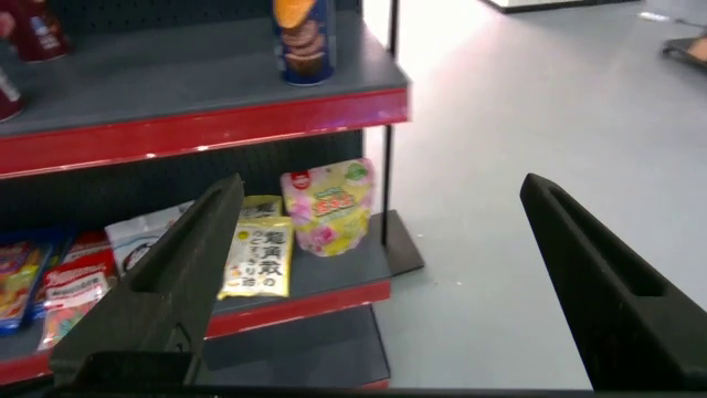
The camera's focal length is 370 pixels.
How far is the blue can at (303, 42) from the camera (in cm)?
41.4
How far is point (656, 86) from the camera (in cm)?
250.8
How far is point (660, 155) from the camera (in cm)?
202.3
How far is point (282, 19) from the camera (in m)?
0.382
